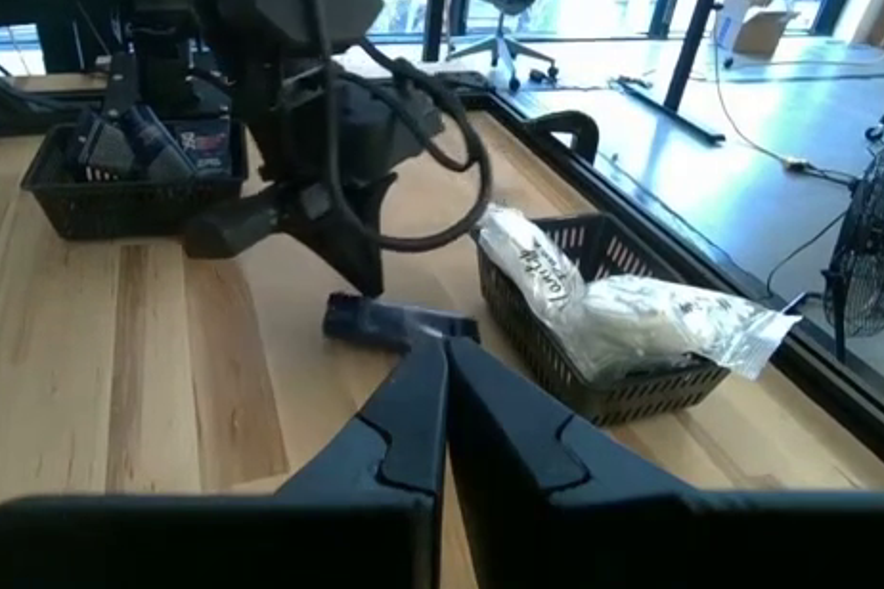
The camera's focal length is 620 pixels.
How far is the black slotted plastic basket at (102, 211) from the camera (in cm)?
41.6
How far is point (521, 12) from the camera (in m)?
3.21
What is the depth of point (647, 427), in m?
0.35
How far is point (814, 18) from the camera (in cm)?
439.1
